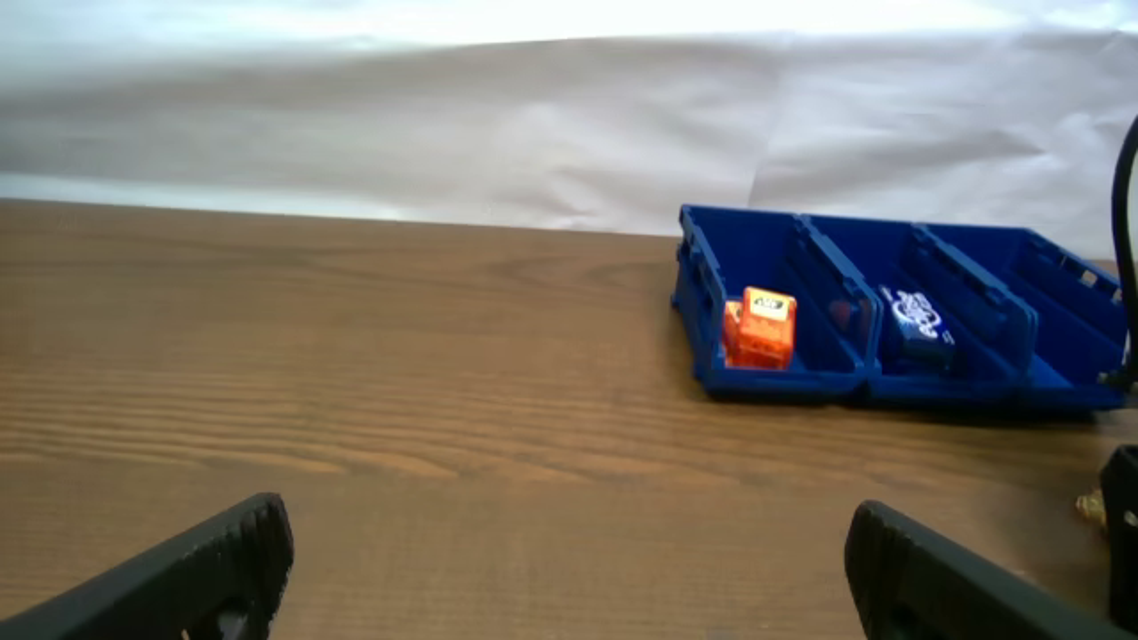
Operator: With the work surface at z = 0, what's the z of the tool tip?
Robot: To bring its tips level with the work surface, the hand must descend 17.0 cm.
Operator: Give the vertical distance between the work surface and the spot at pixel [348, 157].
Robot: Relative to the work surface, the height of the spot at pixel [348, 157] is 6.5 cm.
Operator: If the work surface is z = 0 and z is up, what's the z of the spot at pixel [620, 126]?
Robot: Measured up from the work surface, the spot at pixel [620, 126] is at 11.6 cm.
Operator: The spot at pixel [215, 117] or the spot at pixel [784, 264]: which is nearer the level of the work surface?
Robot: Of the spot at pixel [215, 117] and the spot at pixel [784, 264], the spot at pixel [784, 264] is lower.
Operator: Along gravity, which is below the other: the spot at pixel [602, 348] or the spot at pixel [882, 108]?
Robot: Of the spot at pixel [602, 348] and the spot at pixel [882, 108], the spot at pixel [602, 348] is lower.
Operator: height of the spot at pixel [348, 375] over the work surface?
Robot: Measured up from the work surface, the spot at pixel [348, 375] is at 0.0 cm.
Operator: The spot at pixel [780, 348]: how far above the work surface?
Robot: Relative to the work surface, the height of the spot at pixel [780, 348] is 4.0 cm.
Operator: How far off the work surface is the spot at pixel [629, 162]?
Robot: Measured up from the work surface, the spot at pixel [629, 162] is at 8.1 cm.
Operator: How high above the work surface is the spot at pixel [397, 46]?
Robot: Relative to the work surface, the height of the spot at pixel [397, 46] is 17.3 cm.
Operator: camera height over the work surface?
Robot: The lens's height over the work surface is 25.2 cm.
